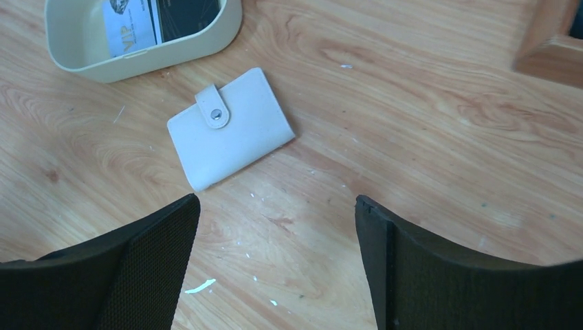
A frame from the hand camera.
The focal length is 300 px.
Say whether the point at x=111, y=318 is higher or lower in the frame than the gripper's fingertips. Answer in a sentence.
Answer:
In the frame, the point at x=111, y=318 appears lower than the gripper's fingertips.
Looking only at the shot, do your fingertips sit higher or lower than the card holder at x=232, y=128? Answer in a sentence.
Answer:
In the shot, the fingertips appear lower than the card holder at x=232, y=128.
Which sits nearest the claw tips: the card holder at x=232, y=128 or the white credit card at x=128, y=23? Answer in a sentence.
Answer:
Between the card holder at x=232, y=128 and the white credit card at x=128, y=23, my fingertips are closest to the card holder.
